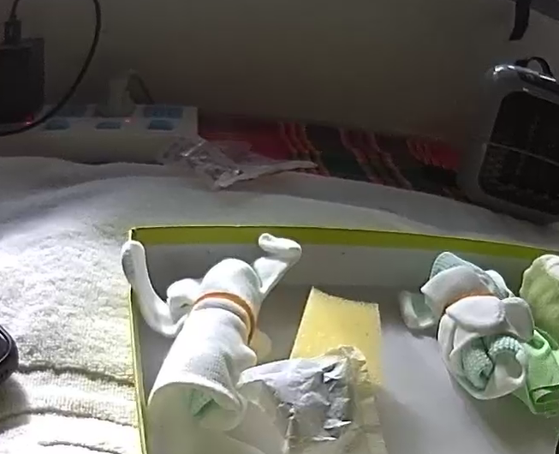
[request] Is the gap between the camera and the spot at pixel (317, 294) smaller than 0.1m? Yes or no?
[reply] No.
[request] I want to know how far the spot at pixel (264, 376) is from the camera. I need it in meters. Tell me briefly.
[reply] That's 0.168m.
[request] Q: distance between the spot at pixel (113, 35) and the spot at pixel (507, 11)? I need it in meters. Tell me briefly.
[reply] Estimated: 0.399m.
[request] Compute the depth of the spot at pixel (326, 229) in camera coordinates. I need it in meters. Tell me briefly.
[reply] Roughly 0.264m from the viewpoint.
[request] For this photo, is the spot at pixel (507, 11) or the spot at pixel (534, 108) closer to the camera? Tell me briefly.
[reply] The spot at pixel (534, 108), it seems.
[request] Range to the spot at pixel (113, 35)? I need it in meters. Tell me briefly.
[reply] It's 0.473m away.
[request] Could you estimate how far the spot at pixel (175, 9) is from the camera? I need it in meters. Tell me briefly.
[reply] Roughly 0.473m.
